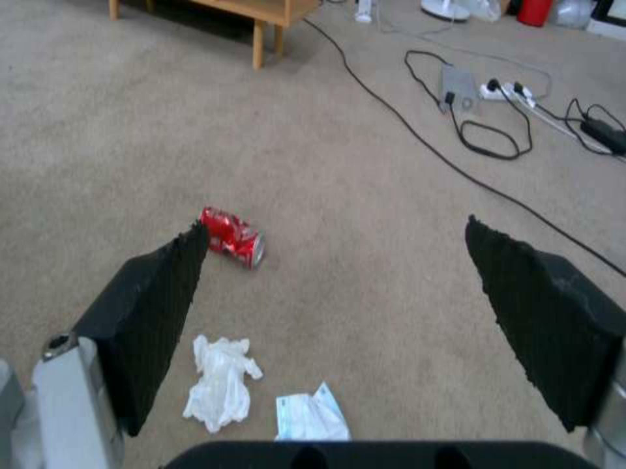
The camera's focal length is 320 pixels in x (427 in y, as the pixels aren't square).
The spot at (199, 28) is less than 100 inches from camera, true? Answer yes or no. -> yes
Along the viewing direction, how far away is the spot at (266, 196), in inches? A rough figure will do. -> 29 inches
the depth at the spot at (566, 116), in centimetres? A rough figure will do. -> 125 centimetres
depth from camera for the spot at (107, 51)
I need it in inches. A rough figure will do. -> 45 inches
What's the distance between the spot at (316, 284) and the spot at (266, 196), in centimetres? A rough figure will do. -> 23 centimetres
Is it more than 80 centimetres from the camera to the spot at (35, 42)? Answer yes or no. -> yes
